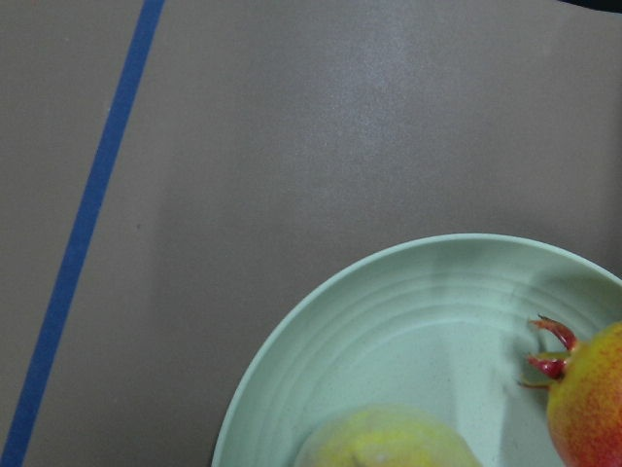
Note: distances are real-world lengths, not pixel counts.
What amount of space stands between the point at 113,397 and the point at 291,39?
0.641 feet

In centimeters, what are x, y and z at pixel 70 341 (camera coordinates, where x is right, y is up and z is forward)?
(-11.2, -5.1, 20.8)

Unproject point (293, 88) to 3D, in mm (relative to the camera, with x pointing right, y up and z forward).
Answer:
(-9, 73, 229)

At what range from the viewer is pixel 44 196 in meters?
0.216

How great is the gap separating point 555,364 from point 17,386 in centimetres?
23.8

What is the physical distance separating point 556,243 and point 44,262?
0.251 m

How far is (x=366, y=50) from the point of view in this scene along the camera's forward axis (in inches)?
9.20

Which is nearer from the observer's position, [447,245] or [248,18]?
[447,245]

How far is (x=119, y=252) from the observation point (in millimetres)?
215

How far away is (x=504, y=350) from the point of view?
0.213m

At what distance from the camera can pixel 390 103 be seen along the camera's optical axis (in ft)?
0.757

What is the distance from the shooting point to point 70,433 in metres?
0.203

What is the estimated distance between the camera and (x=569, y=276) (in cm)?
20.3

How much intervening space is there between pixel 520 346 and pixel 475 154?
0.319ft

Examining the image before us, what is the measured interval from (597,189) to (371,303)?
5.29 inches

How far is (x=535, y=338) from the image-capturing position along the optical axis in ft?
0.698

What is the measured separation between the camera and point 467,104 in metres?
0.233

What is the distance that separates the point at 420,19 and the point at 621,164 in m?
0.130

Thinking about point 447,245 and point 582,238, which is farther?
point 582,238

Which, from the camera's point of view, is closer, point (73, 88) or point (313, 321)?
point (313, 321)

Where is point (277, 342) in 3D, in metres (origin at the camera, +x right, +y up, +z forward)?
(-0.014, -0.046, 0.187)
